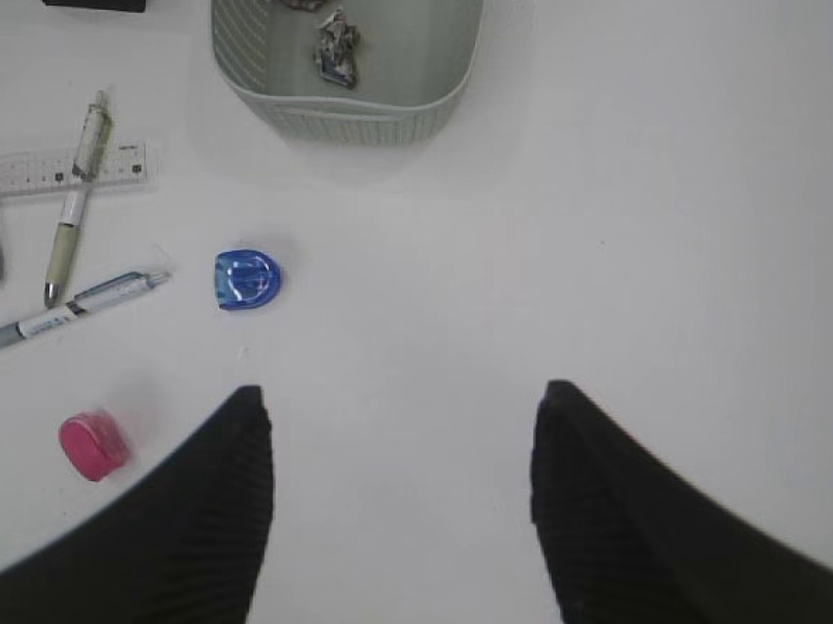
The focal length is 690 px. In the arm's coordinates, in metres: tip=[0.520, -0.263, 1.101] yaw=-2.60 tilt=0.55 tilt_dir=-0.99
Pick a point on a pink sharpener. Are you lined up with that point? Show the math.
Pink sharpener: pixel (91, 443)
Spot straight below the gripper: (402, 360)
Error right in the picture ≈ -0.178 m
Error up in the picture ≈ -0.044 m
Picture right, in the arm's axes = (cos(yaw), sin(yaw)) = (cos(-2.60), sin(-2.60)) = (-0.857, -0.516)
Picture up, in the arm's axes = (-sin(yaw), cos(yaw)) = (0.516, -0.857)
Move = error right × picture right + error up × picture up = -0.178 × (-0.857, -0.516) + (-0.044) × (0.516, -0.857) = (0.130, 0.130) m
New position = tip + move = (0.520, -0.263) + (0.130, 0.130) = (0.650, -0.133) m
Distance to move = √(0.130² + 0.130²) = 0.184 m
Lined up (within 0.02 m)? 0.184 ≥ 0.02, so no
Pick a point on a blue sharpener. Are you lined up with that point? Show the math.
Blue sharpener: pixel (245, 279)
Spot straight below the gripper: (402, 360)
Error right in the picture ≈ -0.100 m
Error up in the picture ≈ 0.052 m
Picture right, in the arm's axes = (cos(yaw), sin(yaw)) = (cos(-2.60), sin(-2.60)) = (-0.857, -0.516)
Picture up, in the arm's axes = (-sin(yaw), cos(yaw)) = (0.516, -0.857)
Move = error right × picture right + error up × picture up = -0.100 × (-0.857, -0.516) + 0.052 × (0.516, -0.857) = (0.113, 0.007) m
New position = tip + move = (0.520, -0.263) + (0.113, 0.007) = (0.633, -0.256) m
Distance to move = √(0.113² + 0.007²) = 0.113 m
Lined up (within 0.02 m)? 0.113 ≥ 0.02, so no
